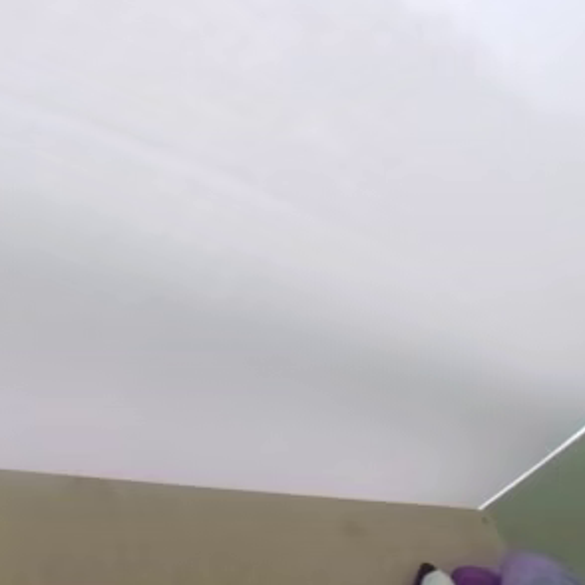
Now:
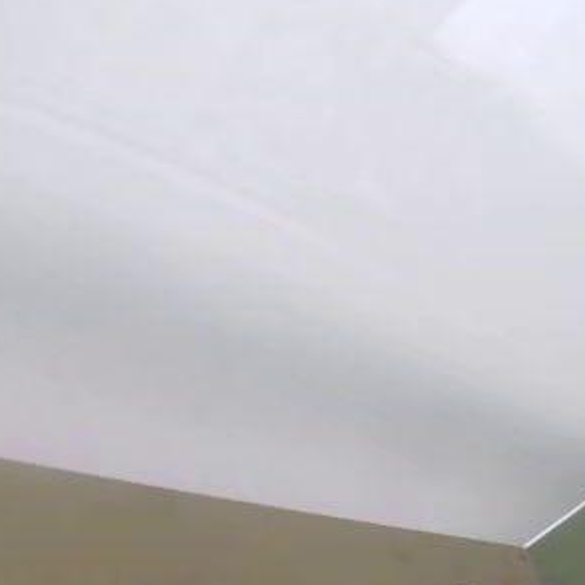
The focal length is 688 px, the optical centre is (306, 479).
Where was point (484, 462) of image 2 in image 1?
[442, 425]
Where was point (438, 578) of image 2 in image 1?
[395, 551]
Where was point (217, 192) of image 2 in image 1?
[143, 161]
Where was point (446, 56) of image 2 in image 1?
[390, 4]
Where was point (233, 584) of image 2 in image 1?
[181, 577]
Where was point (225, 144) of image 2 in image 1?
[149, 109]
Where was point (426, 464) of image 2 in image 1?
[381, 430]
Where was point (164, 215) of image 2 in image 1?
[86, 190]
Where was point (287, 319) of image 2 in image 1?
[226, 291]
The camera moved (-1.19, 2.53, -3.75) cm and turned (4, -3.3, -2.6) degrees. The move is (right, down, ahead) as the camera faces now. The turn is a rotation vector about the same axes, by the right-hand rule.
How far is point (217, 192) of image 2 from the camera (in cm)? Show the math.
Match in image 1: (143, 161)
Lens distortion: too large to triangulate
Estimated depth ~ 52.9 cm
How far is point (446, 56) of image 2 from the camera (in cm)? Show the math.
Match in image 1: (390, 4)
Lens distortion: too large to triangulate
Estimated depth ~ 47.5 cm
